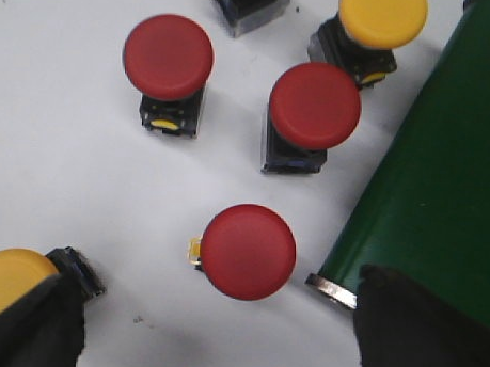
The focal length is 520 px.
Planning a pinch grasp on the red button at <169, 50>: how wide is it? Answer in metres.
0.037

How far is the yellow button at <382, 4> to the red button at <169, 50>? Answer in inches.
3.7

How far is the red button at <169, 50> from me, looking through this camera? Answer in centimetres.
22.0

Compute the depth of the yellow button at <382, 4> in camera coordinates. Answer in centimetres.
22.7

